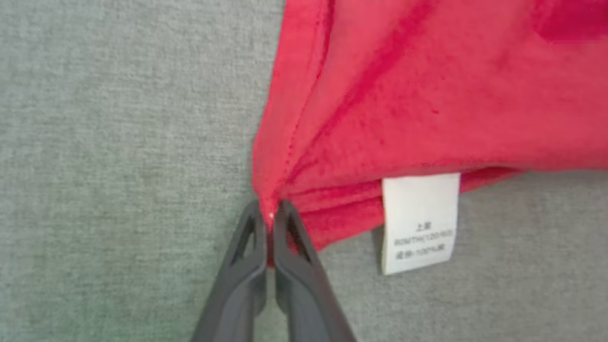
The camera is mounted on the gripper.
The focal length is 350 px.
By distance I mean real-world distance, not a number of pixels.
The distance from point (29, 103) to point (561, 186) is 19.0 cm.
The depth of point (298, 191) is 10.5 cm.
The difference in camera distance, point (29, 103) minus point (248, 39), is -2.5 cm.
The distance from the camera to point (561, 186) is 14.7 cm.
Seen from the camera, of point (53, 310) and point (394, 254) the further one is point (394, 254).
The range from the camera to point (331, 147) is 11.2 cm.
